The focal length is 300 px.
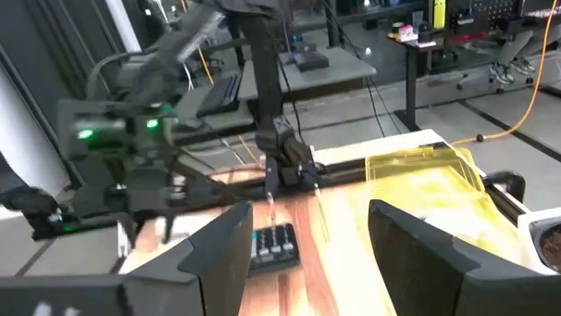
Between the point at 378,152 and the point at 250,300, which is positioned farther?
the point at 378,152

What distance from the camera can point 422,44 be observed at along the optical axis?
214.9 centimetres

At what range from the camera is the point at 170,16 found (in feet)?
10.99

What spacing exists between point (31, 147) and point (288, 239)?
2929mm

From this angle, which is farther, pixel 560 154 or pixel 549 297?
pixel 560 154

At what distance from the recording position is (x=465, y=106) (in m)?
2.88

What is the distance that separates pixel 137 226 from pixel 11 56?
2.57 meters

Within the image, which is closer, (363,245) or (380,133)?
(363,245)

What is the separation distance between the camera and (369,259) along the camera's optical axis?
49.1 cm

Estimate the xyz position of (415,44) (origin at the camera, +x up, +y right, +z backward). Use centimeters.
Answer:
(84.2, 99.6, -219.5)

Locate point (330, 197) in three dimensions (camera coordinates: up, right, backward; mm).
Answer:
(-87, 108, -653)

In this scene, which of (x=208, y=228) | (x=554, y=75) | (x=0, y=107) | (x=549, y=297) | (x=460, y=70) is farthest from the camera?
(x=460, y=70)

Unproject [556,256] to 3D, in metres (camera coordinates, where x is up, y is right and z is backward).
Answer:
(-0.096, 0.271, -0.286)

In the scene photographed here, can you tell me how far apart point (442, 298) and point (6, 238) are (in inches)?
124.12

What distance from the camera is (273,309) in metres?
0.45

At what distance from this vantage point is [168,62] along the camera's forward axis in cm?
40.3

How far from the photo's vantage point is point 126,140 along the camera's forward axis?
0.38 metres

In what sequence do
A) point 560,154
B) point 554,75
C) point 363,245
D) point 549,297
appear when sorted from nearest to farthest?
point 549,297 → point 363,245 → point 560,154 → point 554,75

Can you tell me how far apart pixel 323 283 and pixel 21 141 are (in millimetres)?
2999

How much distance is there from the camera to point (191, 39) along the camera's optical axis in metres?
0.43

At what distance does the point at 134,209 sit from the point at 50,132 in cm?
283.5

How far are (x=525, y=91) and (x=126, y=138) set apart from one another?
370.3 cm

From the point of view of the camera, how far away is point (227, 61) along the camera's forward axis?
344.4 cm
